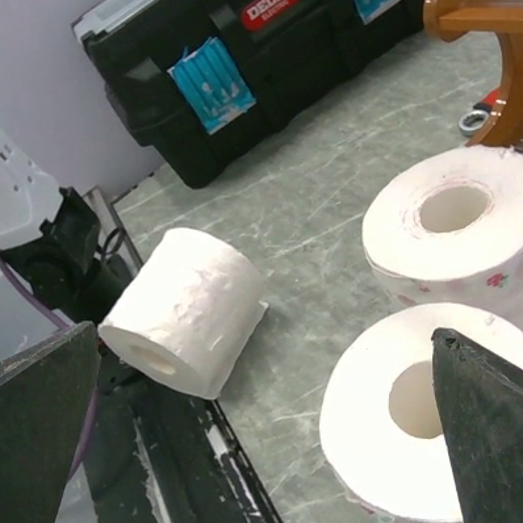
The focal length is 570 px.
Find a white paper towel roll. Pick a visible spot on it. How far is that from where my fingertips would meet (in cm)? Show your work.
Where the fingertips would meet: at (260, 337), depth ≈ 14.9 cm
White paper towel roll: at (176, 327), depth ≈ 42.9 cm
Forward = object depth − fingertip depth = 42.9 − 14.9 = 28.0 cm
Right of the fingertips ≈ -7.4 cm
Down from the fingertips ≈ 2.8 cm
Distance = √(forward² + right² + down²) = √(28.0² + (-7.4)² + 2.8²) = 29.1 cm
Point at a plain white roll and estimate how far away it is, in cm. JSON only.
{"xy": [459, 227], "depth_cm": 34.2}
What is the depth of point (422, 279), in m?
0.312
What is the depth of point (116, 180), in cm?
85.0
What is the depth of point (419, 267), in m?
0.318
